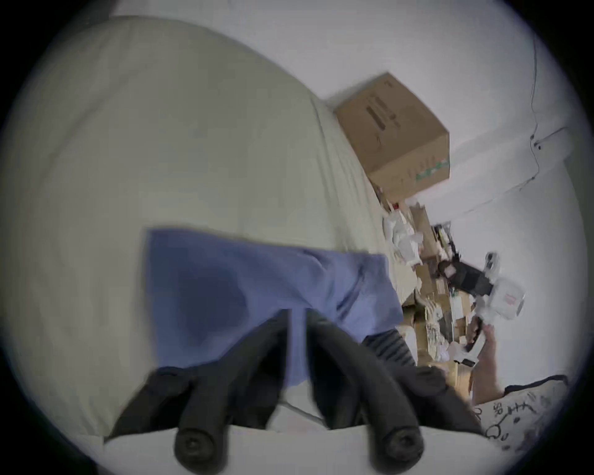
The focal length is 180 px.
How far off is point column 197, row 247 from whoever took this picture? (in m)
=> 0.141
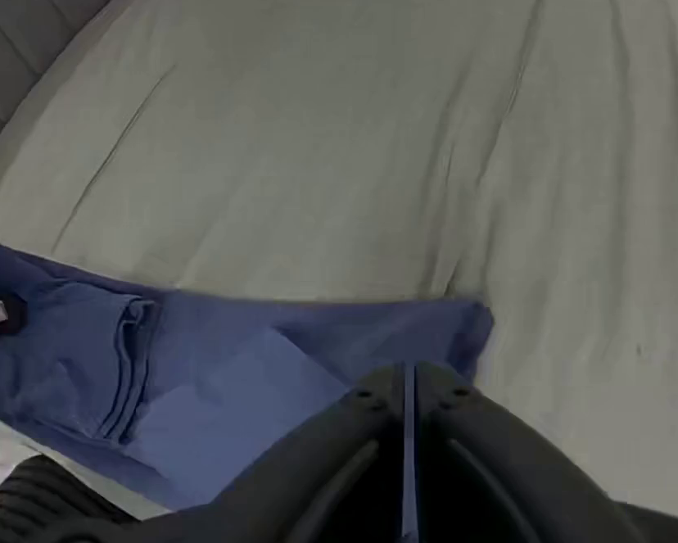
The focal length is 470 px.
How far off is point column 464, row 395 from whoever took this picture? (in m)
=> 0.097
